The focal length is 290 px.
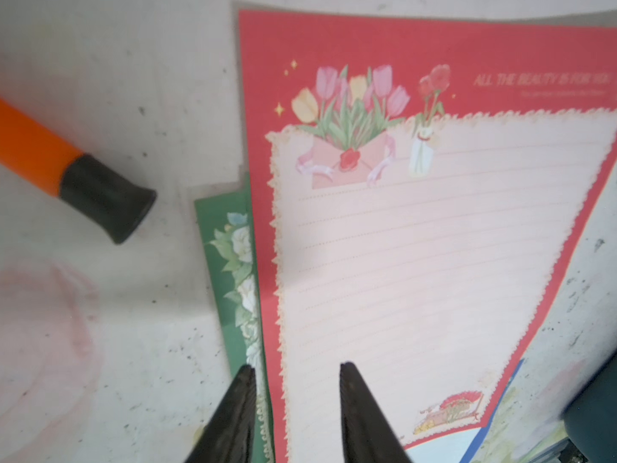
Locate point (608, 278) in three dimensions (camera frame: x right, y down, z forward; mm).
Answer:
(224, 32, 224)

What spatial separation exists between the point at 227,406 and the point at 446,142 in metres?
0.109

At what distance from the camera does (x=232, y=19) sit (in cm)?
6.8

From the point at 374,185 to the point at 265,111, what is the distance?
0.153 feet

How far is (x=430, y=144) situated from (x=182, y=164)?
0.280 feet

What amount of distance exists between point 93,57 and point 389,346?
15.9 cm

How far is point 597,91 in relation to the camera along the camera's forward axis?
123 millimetres

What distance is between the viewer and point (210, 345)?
0.114 metres

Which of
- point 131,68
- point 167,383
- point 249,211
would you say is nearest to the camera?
point 131,68

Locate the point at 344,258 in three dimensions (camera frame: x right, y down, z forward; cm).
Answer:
(1.4, 1.0, 11.5)

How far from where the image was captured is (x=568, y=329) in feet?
0.794

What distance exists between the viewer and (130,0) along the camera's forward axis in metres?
0.060

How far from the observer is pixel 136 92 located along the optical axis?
0.068 meters

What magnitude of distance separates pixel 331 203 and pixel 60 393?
113 mm

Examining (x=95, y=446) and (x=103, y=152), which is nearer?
(x=103, y=152)

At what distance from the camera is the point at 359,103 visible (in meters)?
0.089

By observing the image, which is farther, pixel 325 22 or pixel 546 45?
pixel 546 45

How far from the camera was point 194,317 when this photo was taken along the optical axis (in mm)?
105

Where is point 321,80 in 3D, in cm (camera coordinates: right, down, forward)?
(0.4, -4.1, 8.2)

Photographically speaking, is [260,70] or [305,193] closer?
[260,70]

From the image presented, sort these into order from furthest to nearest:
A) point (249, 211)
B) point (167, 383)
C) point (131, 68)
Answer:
point (167, 383) > point (249, 211) > point (131, 68)

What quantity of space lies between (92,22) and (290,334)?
112 mm

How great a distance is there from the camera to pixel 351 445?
0.083 meters
